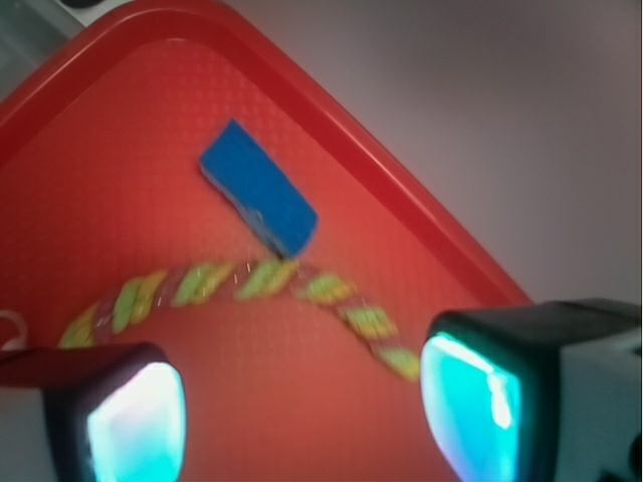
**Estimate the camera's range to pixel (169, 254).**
Around 165 mm.

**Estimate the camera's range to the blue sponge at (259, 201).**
Around 167 mm.

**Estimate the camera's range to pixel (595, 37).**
Around 242 mm.

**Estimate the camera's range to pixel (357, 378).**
Around 179 mm.

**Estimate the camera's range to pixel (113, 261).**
Around 159 mm.

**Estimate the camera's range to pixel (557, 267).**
Around 216 mm.

